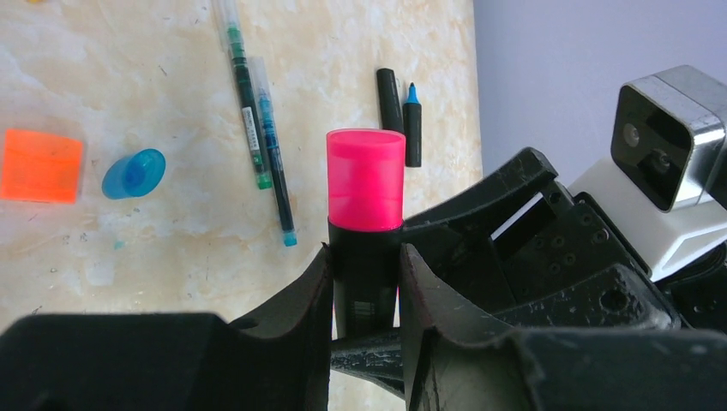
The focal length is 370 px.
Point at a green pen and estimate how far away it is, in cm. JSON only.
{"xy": [250, 122], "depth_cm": 26.0}
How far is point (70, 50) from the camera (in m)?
0.185
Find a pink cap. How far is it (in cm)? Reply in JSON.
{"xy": [364, 150], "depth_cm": 11.5}
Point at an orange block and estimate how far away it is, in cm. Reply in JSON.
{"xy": [44, 156], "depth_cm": 16.4}
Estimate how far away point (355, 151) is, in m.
0.115
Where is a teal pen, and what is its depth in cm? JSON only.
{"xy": [255, 60], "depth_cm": 27.1}
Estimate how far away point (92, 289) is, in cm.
18.9
